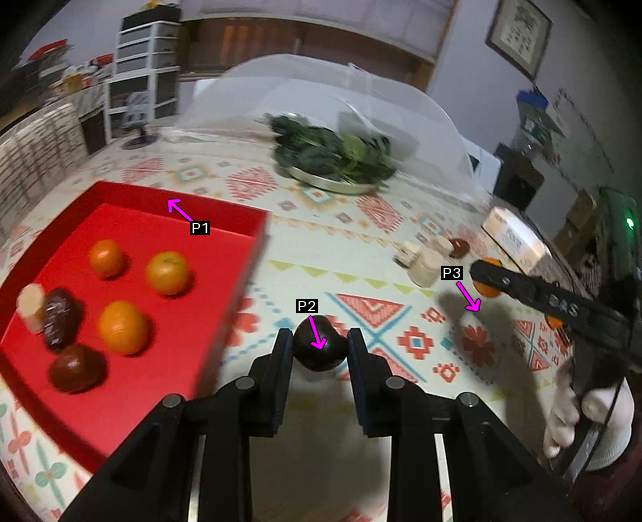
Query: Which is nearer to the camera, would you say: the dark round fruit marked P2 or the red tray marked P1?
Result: dark round fruit
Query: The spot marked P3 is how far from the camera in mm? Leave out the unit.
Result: 246
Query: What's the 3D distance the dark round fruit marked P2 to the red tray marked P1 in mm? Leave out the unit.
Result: 208
